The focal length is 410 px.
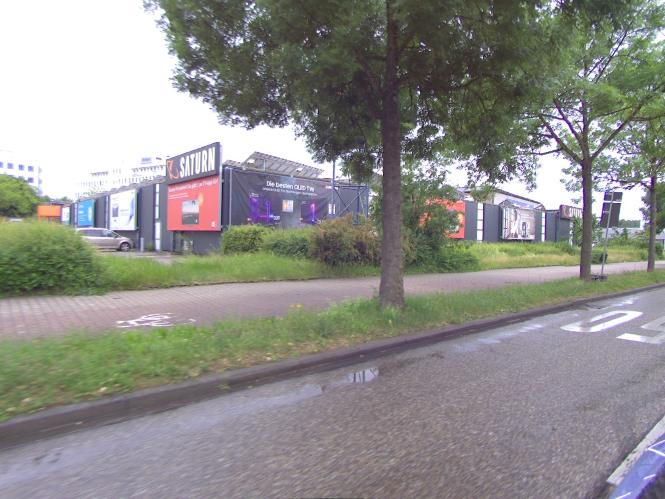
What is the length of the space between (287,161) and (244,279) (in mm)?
16635

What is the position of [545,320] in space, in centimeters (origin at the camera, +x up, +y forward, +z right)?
(-142, 864, 443)

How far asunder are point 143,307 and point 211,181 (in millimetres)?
15748

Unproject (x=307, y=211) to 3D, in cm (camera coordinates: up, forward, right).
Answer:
(227, 2545, -154)

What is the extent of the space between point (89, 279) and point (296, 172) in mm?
21223

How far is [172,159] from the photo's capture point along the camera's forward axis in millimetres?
26329

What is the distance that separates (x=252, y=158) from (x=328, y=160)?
14856 mm

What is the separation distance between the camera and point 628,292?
1397 centimetres

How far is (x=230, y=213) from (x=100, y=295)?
1364 cm

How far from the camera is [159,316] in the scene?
282 inches

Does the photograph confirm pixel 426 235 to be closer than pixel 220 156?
Yes

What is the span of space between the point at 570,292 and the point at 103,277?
40.3ft

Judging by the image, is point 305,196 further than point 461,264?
Yes

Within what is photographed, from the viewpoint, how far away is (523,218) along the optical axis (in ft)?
150

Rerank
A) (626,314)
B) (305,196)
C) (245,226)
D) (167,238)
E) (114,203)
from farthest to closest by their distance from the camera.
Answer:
(114,203)
(167,238)
(305,196)
(245,226)
(626,314)

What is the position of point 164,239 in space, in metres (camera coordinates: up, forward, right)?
(0.67, 29.05, -11.87)

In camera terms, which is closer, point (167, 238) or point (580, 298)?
point (580, 298)

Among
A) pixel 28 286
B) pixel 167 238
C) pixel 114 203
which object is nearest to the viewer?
pixel 28 286

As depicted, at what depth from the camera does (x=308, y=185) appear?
25414 millimetres

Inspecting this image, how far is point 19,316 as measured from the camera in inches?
262

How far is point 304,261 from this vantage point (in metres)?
14.4

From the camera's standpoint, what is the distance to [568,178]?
933 inches

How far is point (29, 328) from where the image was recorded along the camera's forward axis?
6.02m
